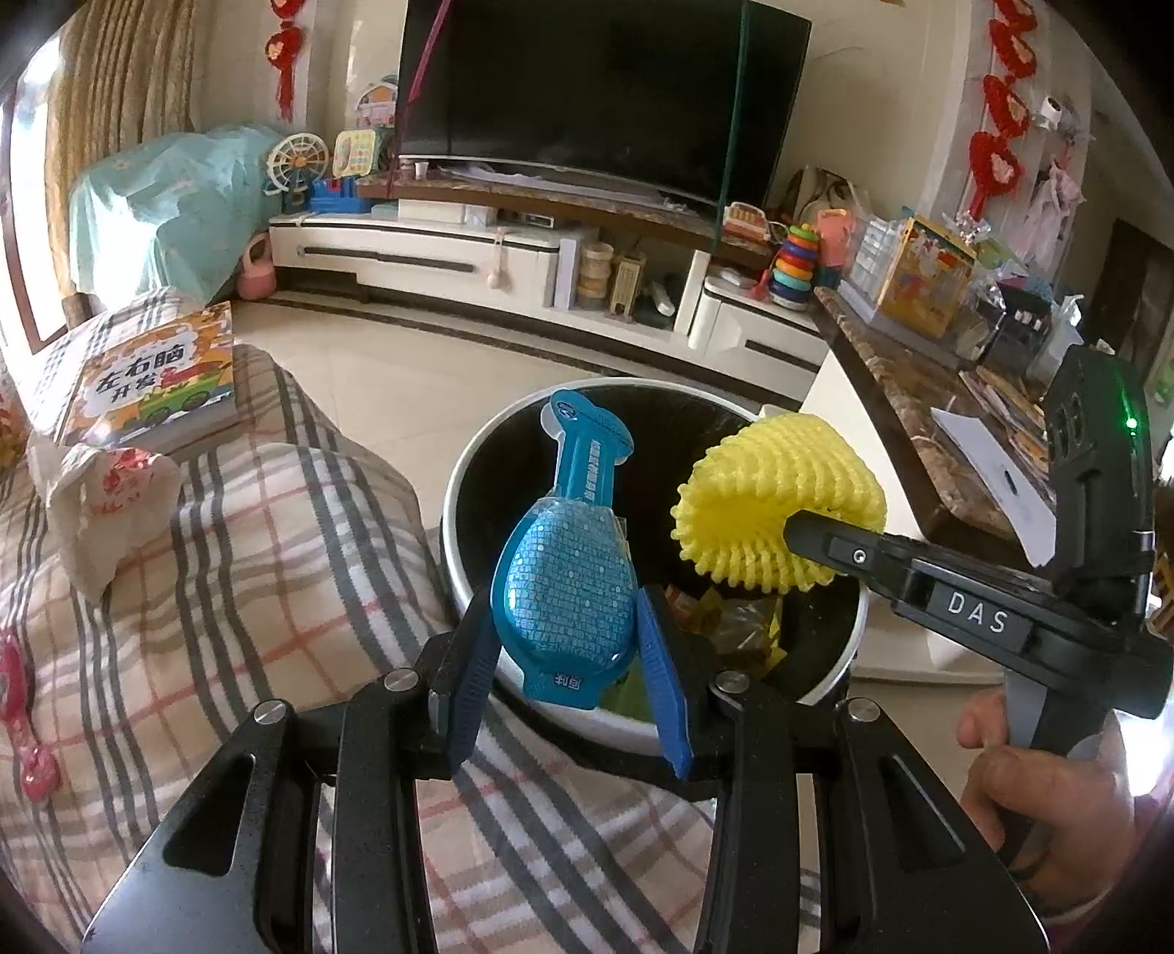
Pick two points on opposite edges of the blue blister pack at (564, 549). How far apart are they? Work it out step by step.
Real span ≈ 3.4 cm
Edges: (504, 549), (627, 550)
Span in pixels = √((627 - 504)² + (550 - 549)²) = 123 px
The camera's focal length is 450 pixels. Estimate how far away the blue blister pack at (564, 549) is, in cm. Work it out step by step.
Depth = focal length × real span / span in pixels = 450 × 3.4 / 123 = 12.4 cm
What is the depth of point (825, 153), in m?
0.969
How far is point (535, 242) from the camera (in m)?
1.130
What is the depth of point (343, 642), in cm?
14.0
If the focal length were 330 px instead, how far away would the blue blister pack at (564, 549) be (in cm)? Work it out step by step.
Depth = focal length × real span / span in pixels = 330 × 3.4 / 123 = 9.1 cm
